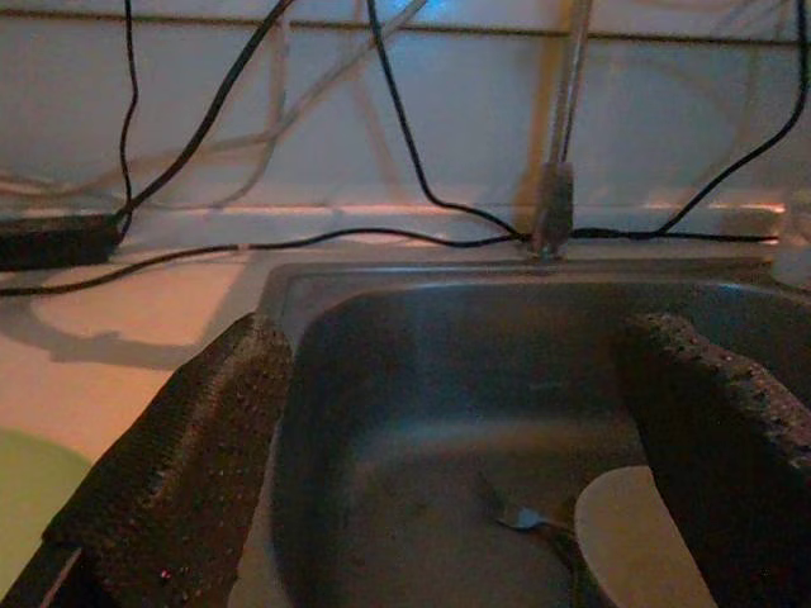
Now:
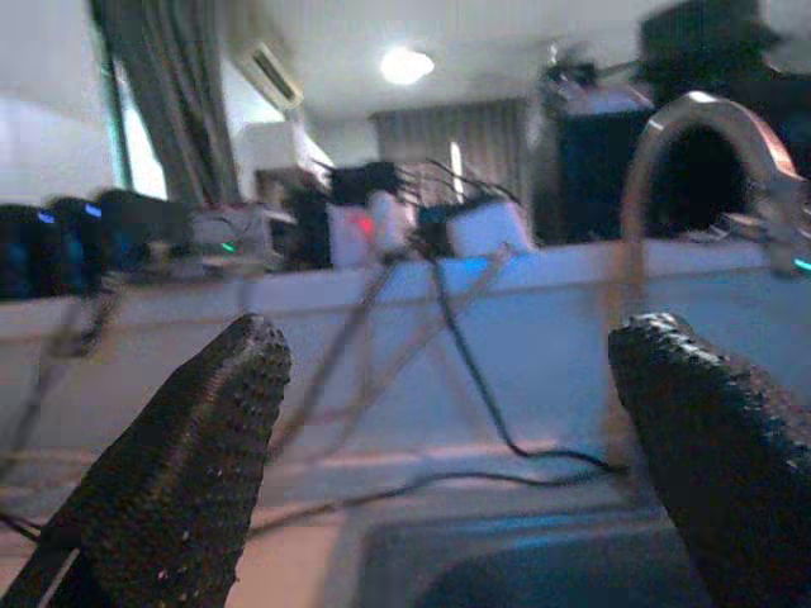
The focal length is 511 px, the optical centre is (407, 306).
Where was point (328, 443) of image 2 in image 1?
[233, 186]
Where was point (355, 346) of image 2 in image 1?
[265, 72]
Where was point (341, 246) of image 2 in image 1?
out of view
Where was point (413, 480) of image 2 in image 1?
[323, 232]
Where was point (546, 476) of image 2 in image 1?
[456, 238]
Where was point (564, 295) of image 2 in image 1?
[501, 41]
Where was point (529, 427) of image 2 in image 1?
[445, 189]
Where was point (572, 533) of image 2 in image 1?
[473, 281]
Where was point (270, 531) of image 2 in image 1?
[168, 266]
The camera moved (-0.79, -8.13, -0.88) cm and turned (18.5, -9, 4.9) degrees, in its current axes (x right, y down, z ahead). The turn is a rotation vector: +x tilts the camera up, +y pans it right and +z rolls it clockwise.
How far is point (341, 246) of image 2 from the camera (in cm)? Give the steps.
Same point in image 1: out of view, so can't triangulate
Estimated depth ≈ 54.9 cm
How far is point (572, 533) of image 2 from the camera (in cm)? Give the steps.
Same point in image 1: (473, 281)
Lens distortion: small
Without the rotation = (473, 281) rotated by (-18.5, 9, -4.9) degrees = (566, 442)
Parallax in y = 442 − 533 = -91 px
Pixels from centre = 442 − 306 = 136 px
Depth = (focal length × move down − pixels from centre × move ahead) / parallax = (511 × (-8.13) − 136 × (-0.88)) / (-91) = (-4154.43 − (-119.68)) / (-91) = -4034.75 / (-91) = 44.3 cm
